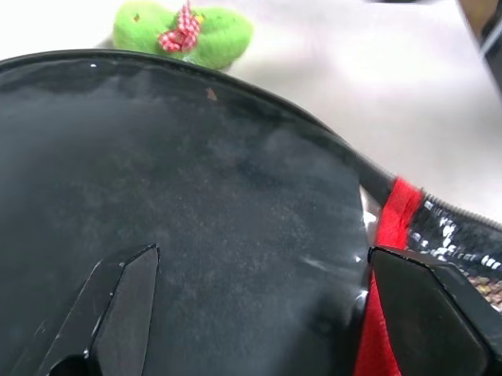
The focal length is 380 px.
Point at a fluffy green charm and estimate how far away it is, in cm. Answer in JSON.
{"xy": [141, 20], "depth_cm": 19.9}
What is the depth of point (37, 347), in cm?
6.1
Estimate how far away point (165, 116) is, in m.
0.154
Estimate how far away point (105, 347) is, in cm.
6.3
